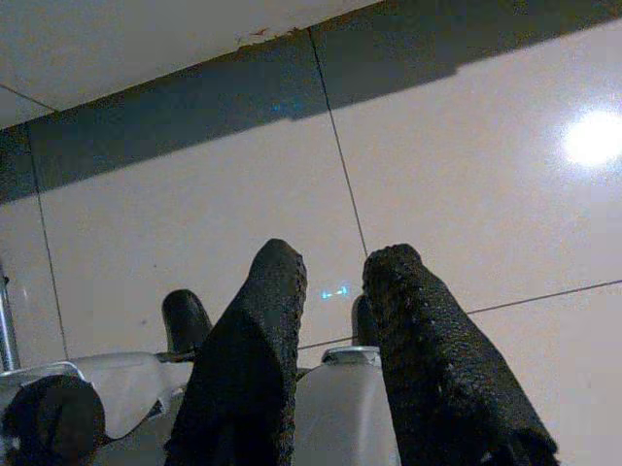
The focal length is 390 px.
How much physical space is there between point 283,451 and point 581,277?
668 millimetres

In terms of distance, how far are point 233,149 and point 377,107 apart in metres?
0.256

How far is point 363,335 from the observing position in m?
0.612

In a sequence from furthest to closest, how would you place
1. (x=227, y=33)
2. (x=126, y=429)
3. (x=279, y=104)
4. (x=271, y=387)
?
(x=279, y=104) → (x=227, y=33) → (x=126, y=429) → (x=271, y=387)

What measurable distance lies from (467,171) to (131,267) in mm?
600

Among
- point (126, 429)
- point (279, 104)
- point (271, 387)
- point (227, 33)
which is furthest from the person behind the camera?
point (279, 104)

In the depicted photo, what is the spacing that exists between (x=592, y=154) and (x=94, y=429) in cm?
72.1

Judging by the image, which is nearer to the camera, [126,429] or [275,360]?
[275,360]

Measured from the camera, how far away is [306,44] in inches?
26.24

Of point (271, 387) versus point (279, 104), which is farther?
point (279, 104)

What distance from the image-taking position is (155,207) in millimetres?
701

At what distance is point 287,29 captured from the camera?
22.69 inches

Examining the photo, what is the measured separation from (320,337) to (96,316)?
41.0cm

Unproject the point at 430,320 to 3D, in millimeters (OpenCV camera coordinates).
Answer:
(21, 16, 68)

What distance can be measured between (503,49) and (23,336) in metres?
0.980

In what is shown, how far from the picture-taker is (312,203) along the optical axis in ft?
2.145

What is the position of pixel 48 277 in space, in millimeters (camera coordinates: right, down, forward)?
(-492, 88, 728)

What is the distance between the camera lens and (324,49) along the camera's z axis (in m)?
0.661

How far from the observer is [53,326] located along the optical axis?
0.717m

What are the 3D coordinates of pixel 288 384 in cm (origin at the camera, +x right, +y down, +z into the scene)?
(-0.4, 2.5, 6.4)

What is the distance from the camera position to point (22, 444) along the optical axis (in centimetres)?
27.6

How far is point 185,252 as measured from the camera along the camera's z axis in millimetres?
686

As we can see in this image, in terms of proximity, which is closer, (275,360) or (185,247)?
(275,360)
